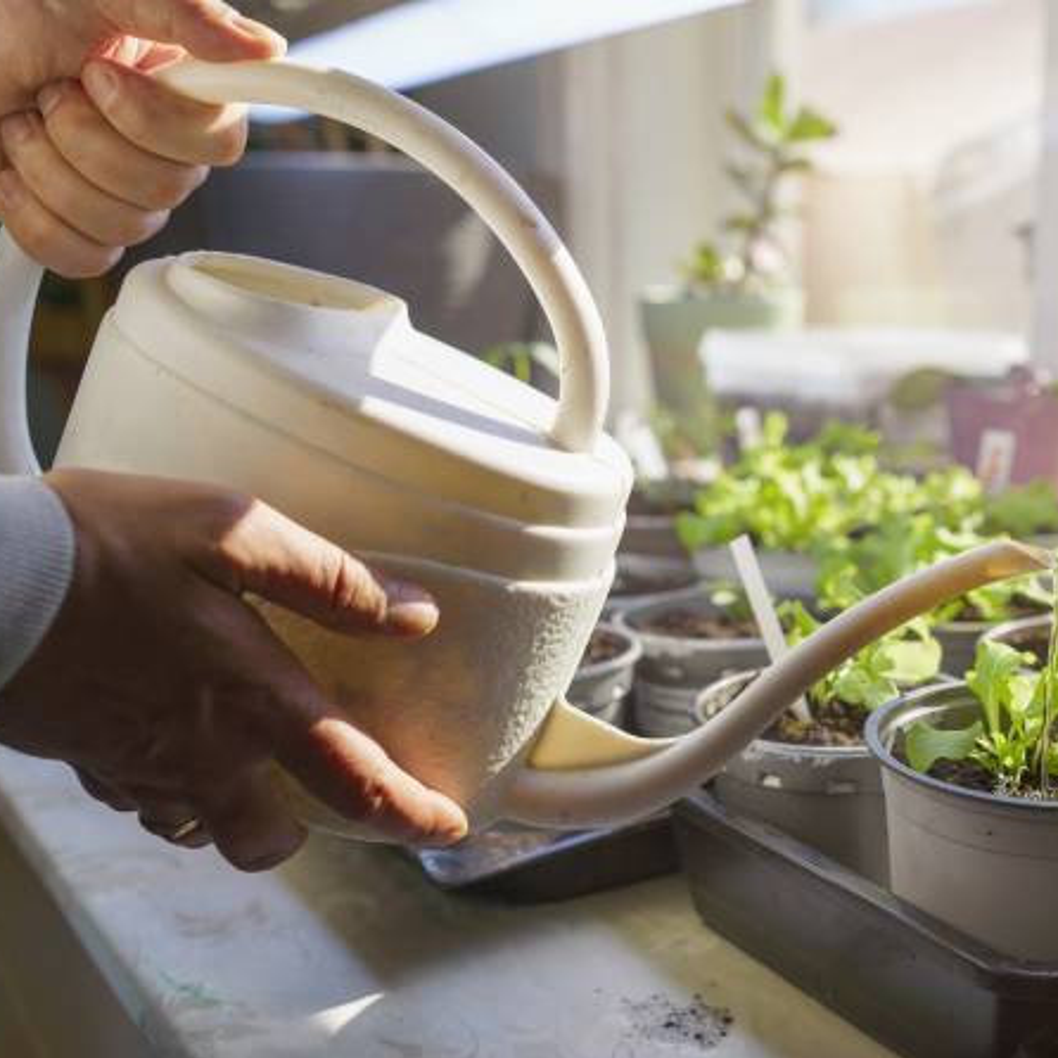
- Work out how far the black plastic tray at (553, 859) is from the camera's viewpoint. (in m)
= 0.985
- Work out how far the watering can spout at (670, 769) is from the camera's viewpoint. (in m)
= 0.784
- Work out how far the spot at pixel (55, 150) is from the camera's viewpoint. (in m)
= 0.914
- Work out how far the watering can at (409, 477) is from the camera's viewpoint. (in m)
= 0.714
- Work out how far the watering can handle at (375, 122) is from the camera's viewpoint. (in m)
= 0.718
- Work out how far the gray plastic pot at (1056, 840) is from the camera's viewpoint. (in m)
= 0.797
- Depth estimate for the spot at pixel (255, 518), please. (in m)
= 0.706
